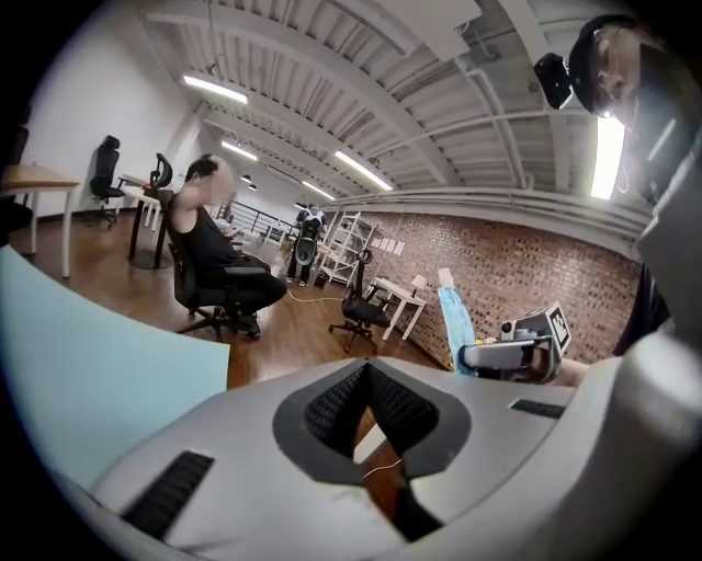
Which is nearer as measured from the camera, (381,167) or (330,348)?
(330,348)

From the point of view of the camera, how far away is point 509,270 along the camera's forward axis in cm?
174.6

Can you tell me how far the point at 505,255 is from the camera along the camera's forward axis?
1828 millimetres

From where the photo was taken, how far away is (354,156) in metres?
3.00

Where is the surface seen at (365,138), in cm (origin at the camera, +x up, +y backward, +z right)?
(240.3, -244.1, 3.0)

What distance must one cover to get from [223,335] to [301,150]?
471.6cm

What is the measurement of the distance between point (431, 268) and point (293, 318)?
2.25 m

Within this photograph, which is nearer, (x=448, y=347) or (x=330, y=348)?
(x=330, y=348)

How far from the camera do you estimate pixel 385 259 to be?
3.64 m

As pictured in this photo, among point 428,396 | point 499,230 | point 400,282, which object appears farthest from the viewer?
point 400,282

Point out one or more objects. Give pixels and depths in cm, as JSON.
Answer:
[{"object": "pouch", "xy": [454, 327], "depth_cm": 17.5}]

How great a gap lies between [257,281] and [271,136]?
14.906 ft

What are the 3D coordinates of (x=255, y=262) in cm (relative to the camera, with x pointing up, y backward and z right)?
(8.7, -110.9, -82.0)

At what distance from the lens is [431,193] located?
267.6cm

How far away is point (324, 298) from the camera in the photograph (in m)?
2.89

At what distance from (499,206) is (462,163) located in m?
0.86

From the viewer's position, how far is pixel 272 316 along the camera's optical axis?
167.3cm

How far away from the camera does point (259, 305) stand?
3.643ft
